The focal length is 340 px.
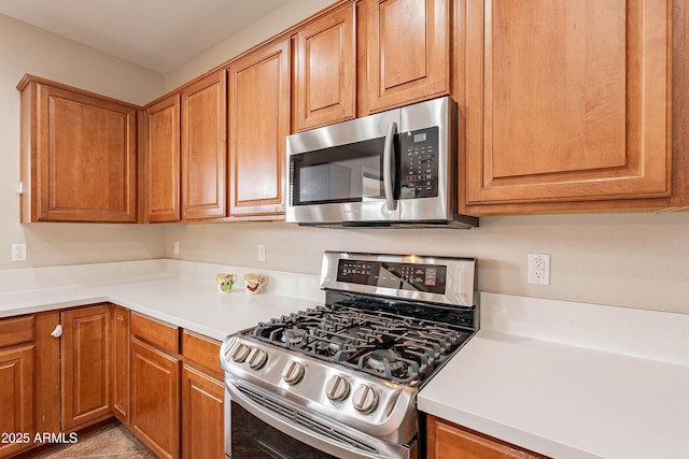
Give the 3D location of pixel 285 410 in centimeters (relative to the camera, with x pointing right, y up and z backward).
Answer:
(-19, -58, -107)

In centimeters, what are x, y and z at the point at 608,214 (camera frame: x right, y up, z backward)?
(90, 5, -115)

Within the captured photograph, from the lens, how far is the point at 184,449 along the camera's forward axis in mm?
1606

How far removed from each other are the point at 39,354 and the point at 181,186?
1.22m

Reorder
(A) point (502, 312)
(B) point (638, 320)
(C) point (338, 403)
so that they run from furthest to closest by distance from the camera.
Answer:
(A) point (502, 312) → (B) point (638, 320) → (C) point (338, 403)

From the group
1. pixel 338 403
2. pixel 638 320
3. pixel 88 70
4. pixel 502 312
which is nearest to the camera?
pixel 338 403

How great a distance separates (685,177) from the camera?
2.66 ft

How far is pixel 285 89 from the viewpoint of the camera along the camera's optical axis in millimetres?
1644

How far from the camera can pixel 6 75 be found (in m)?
2.20

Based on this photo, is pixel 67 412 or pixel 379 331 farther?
pixel 67 412

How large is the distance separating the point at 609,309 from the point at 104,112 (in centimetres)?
306

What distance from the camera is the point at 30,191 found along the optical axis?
208 centimetres

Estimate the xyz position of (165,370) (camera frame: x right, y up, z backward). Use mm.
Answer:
(-913, -718, -1709)

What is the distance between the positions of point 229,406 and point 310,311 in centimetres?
51

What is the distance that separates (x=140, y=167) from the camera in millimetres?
2545

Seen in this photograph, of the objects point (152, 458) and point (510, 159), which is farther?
point (152, 458)

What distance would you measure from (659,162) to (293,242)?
1.67 m

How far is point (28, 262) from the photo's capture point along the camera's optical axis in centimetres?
228

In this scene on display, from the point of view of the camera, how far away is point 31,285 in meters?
2.28

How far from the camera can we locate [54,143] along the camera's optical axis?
2141mm

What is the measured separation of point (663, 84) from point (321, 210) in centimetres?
111

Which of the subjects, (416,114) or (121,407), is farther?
(121,407)

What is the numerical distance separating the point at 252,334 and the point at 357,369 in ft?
1.69
